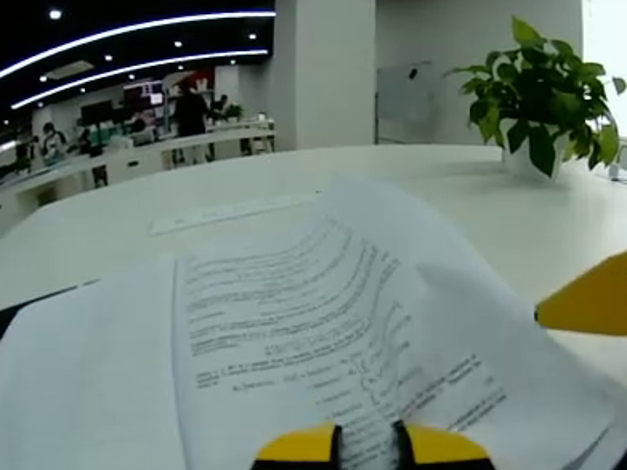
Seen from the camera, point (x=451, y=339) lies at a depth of 0.14 m.
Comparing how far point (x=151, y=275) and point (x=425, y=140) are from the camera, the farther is point (x=425, y=140).
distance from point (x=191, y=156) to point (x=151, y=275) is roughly 4.51 m
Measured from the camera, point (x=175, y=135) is 4.08 m away.
